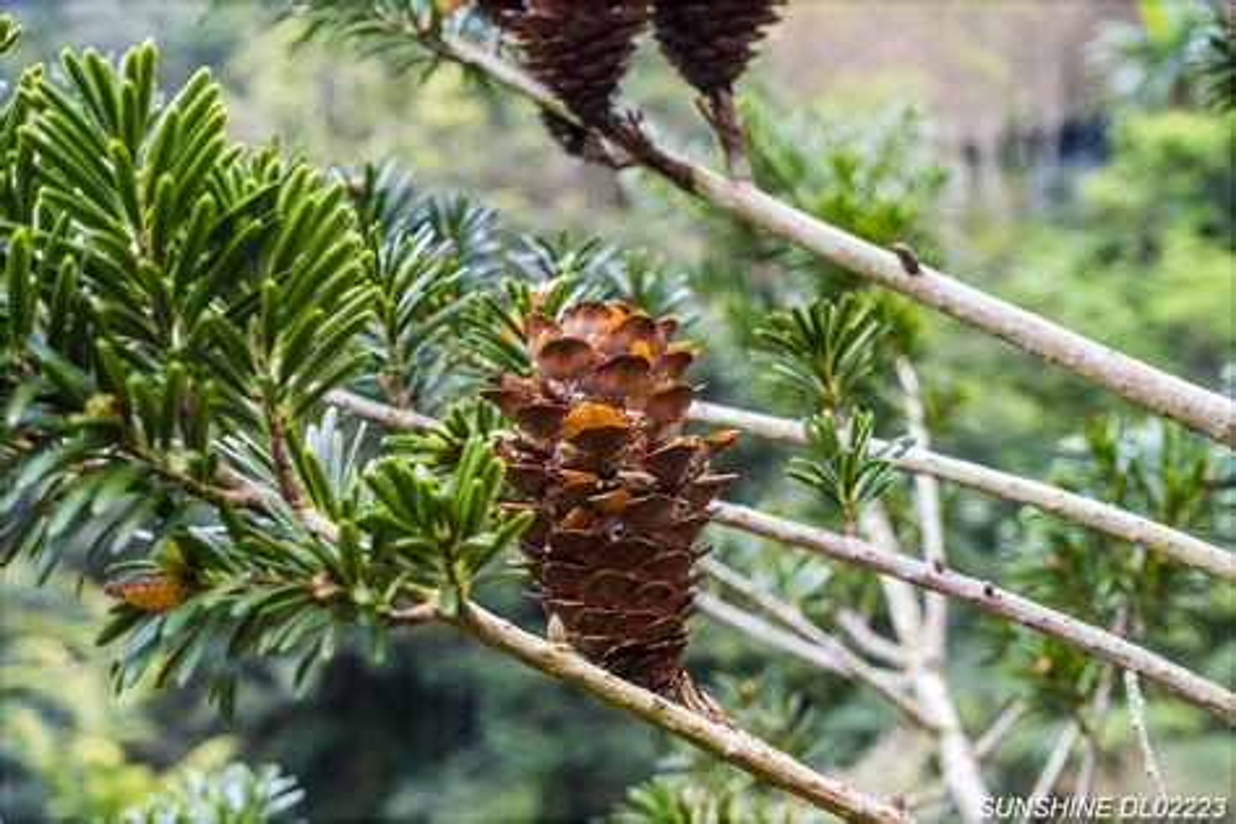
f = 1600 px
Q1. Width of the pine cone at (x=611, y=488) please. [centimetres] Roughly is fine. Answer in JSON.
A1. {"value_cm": 5}

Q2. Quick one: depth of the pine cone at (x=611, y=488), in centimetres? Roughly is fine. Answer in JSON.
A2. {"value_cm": 38}

